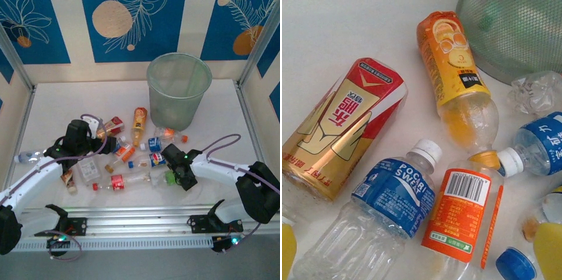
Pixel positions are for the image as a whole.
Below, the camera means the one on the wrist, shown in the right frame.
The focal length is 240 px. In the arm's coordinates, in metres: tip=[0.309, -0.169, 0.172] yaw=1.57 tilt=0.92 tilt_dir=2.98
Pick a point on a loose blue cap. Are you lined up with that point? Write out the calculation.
Loose blue cap: pixel (515, 266)
Going straight down, the gripper lands at: (387, 249)
Offset right in the image ≈ 0.115 m
Offset up in the image ≈ -0.013 m
Image right, in the arm's axes = (cos(yaw), sin(yaw)) = (cos(1.57), sin(1.57)) = (0.001, 1.000)
Image up, in the arm's axes = (-sin(yaw), cos(yaw)) = (-1.000, 0.001)
Move = offset right · image right + offset up · image up = 0.115 · (0.001, 1.000) + (-0.013) · (-1.000, 0.001) = (0.013, 0.115) m
Goal = tip + move = (0.309, -0.169) + (0.013, 0.115) = (0.322, -0.054) m
Length of the move = √(0.013² + 0.115²) = 0.116 m
Lined up (within 0.02 m)? 0.116 ≥ 0.02, so no
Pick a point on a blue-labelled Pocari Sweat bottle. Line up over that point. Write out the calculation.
Blue-labelled Pocari Sweat bottle: pixel (393, 196)
Going straight down, the gripper lands at: (387, 249)
Offset right in the image ≈ 0.002 m
Offset up in the image ≈ 0.040 m
Image right, in the arm's axes = (cos(yaw), sin(yaw)) = (cos(1.57), sin(1.57)) = (0.001, 1.000)
Image up, in the arm's axes = (-sin(yaw), cos(yaw)) = (-1.000, 0.001)
Move = offset right · image right + offset up · image up = 0.002 · (0.001, 1.000) + 0.040 · (-1.000, 0.001) = (-0.040, 0.002) m
Goal = tip + move = (0.309, -0.169) + (-0.040, 0.002) = (0.269, -0.167) m
Length of the move = √((-0.040)² + 0.002²) = 0.040 m
Lined up to begin with (within 0.02 m)? 0.040 ≥ 0.02, so no
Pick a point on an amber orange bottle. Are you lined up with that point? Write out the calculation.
Amber orange bottle: pixel (456, 68)
Going straight down, the gripper lands at: (387, 249)
Offset right in the image ≈ 0.069 m
Offset up in the image ≈ 0.186 m
Image right, in the arm's axes = (cos(yaw), sin(yaw)) = (cos(1.57), sin(1.57)) = (0.001, 1.000)
Image up, in the arm's axes = (-sin(yaw), cos(yaw)) = (-1.000, 0.001)
Move = offset right · image right + offset up · image up = 0.069 · (0.001, 1.000) + 0.186 · (-1.000, 0.001) = (-0.186, 0.069) m
Goal = tip + move = (0.309, -0.169) + (-0.186, 0.069) = (0.123, -0.100) m
Length of the move = √((-0.186)² + 0.069²) = 0.198 m
Lined up (within 0.02 m)? 0.198 ≥ 0.02, so no
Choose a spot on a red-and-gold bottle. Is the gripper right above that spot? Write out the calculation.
Red-and-gold bottle: pixel (343, 131)
Going straight down, the gripper lands at: (387, 249)
Offset right in the image ≈ -0.042 m
Offset up in the image ≈ 0.093 m
Image right, in the arm's axes = (cos(yaw), sin(yaw)) = (cos(1.57), sin(1.57)) = (0.001, 1.000)
Image up, in the arm's axes = (-sin(yaw), cos(yaw)) = (-1.000, 0.001)
Move = offset right · image right + offset up · image up = -0.042 · (0.001, 1.000) + 0.093 · (-1.000, 0.001) = (-0.093, -0.042) m
Goal = tip + move = (0.309, -0.169) + (-0.093, -0.042) = (0.216, -0.211) m
Length of the move = √((-0.093)² + (-0.042)²) = 0.102 m
Lined up (within 0.02 m)? 0.102 ≥ 0.02, so no
